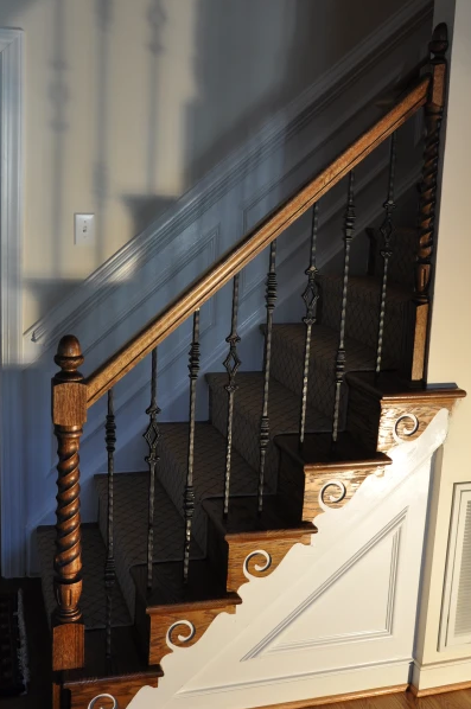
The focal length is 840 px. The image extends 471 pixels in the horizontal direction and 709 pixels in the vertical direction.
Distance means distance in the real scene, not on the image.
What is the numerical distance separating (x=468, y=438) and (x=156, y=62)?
6.30ft

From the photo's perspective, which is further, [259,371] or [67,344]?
[259,371]

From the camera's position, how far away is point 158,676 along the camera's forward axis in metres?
2.56

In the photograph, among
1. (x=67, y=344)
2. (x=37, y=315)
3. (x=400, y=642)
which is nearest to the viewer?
(x=67, y=344)

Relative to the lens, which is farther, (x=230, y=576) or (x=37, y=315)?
(x=37, y=315)

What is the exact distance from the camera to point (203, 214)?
352 cm

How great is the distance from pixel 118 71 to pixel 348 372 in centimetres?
156

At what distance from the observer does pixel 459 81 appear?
251cm

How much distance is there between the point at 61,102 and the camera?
3.30 m

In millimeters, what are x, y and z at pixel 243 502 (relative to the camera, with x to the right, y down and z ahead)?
(27, 483, 2778)

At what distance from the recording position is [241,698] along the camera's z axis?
273cm

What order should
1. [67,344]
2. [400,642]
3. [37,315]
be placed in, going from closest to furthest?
[67,344] → [400,642] → [37,315]

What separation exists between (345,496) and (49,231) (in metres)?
1.61

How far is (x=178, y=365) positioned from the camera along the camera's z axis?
3.62 meters

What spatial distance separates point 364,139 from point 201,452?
137cm

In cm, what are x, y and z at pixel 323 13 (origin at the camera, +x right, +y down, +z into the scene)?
(38, -146, 355)

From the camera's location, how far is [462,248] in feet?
8.65

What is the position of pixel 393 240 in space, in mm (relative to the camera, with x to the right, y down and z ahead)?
(652, -473, 3461)

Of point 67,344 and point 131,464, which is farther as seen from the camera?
point 131,464

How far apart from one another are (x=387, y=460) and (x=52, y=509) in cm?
160

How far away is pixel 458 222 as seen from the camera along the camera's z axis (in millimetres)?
2607

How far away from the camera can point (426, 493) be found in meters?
2.78

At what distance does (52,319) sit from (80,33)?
3.73ft
